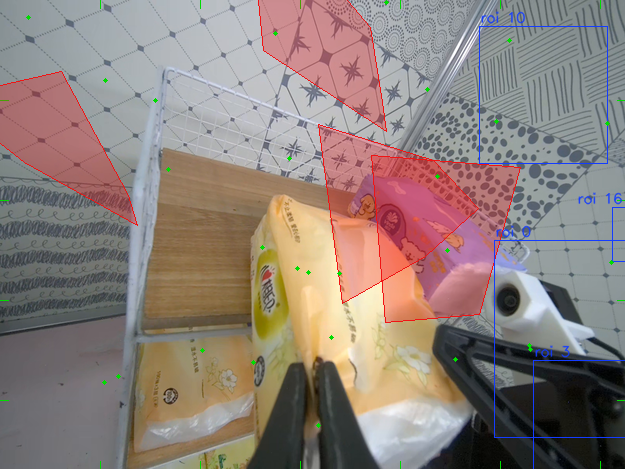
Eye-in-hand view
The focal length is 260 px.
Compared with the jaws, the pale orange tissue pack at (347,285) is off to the right.
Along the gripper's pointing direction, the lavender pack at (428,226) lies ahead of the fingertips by 126 millimetres.
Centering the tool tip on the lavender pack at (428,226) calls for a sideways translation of 94 millimetres right.
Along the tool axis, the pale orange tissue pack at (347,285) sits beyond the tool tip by 37 millimetres.
